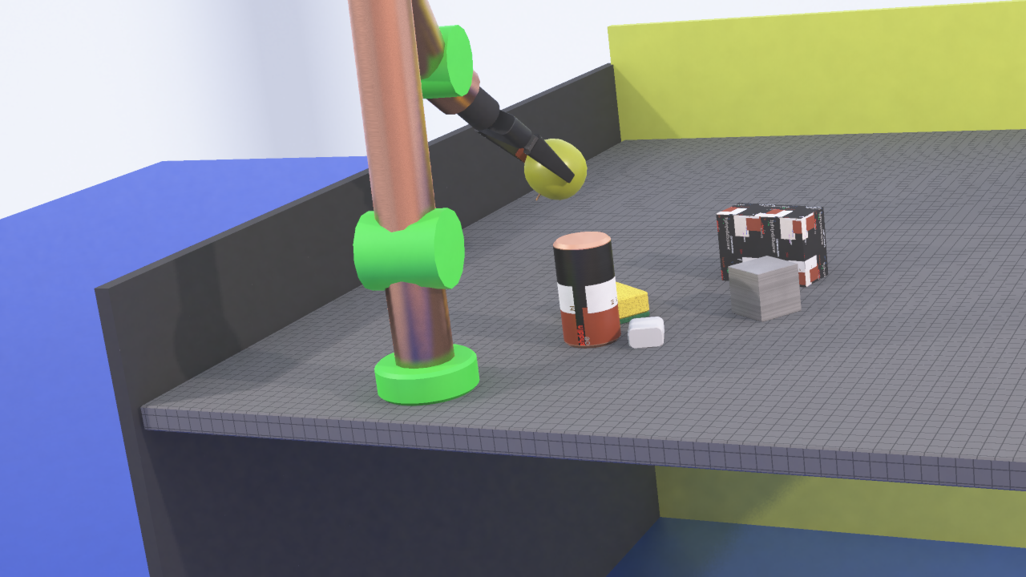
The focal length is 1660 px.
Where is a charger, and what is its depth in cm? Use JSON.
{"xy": [646, 332], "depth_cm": 185.6}
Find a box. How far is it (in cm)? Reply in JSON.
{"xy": [774, 237], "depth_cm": 202.3}
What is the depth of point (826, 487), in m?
3.103
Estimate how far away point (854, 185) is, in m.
2.506
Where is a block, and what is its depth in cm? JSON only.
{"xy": [765, 288], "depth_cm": 189.6}
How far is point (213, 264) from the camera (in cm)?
200.3
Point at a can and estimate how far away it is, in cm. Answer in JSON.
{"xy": [587, 289], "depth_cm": 186.3}
